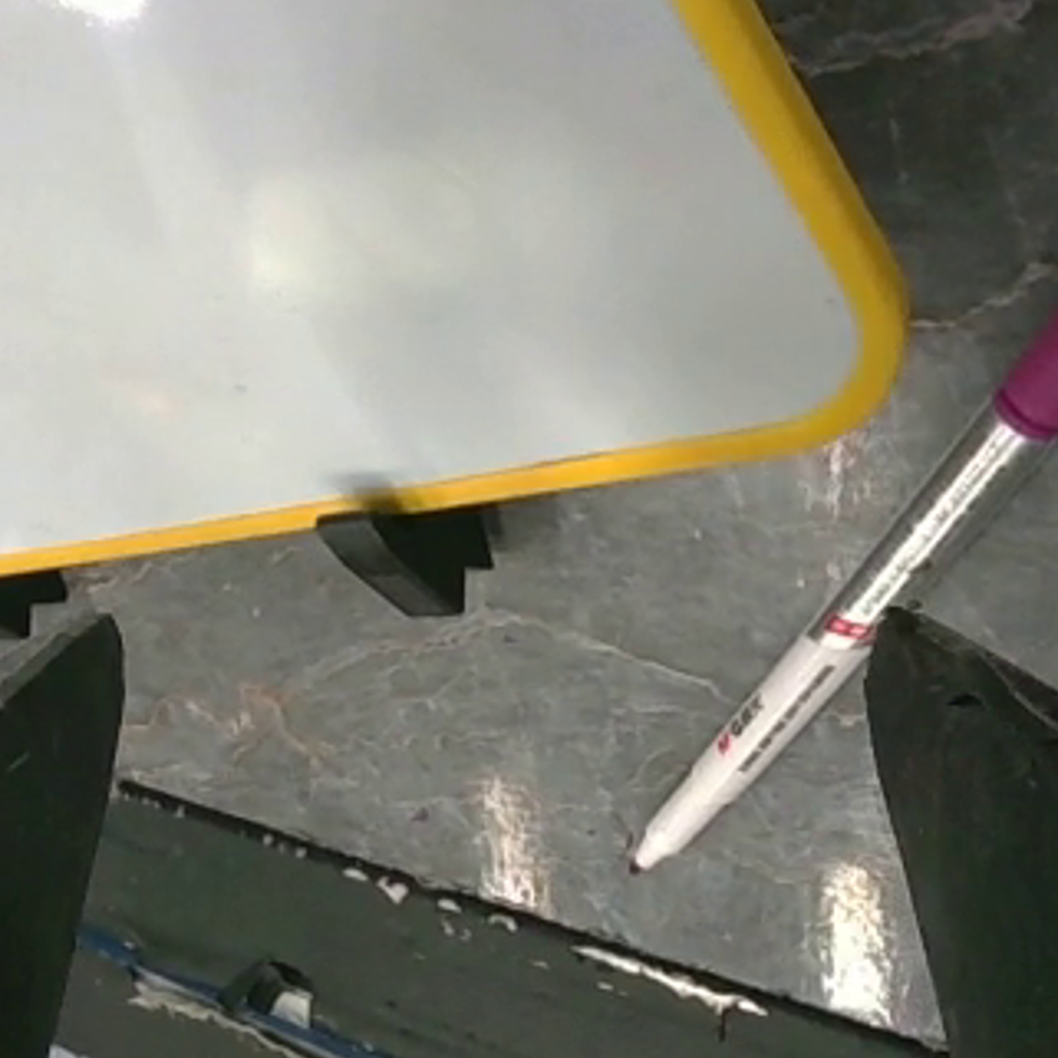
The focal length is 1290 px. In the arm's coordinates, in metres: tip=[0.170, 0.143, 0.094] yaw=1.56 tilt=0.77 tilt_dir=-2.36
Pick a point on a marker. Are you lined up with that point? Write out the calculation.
Marker: pixel (950, 535)
Going straight down, the gripper lands at: (787, 445)
Gap right in the image ≈ 0.029 m
Gap up in the image ≈ -0.009 m
Image right, in the arm's axes = (cos(yaw), sin(yaw)) = (cos(1.56), sin(1.56)) = (0.011, 1.000)
Image up, in the arm's axes = (-sin(yaw), cos(yaw)) = (-1.000, 0.011)
Move = gap right × image right + gap up × image up = 0.029 × (0.011, 1.000) + (-0.009) × (-1.000, 0.011) = (0.009, 0.029) m
Goal = tip + move = (0.170, 0.143) + (0.009, 0.029) = (0.179, 0.172) m
Length of the move = √(0.009² + 0.029²) = 0.030 m
Lined up (within 0.02 m)? 0.030 ≥ 0.02, so no
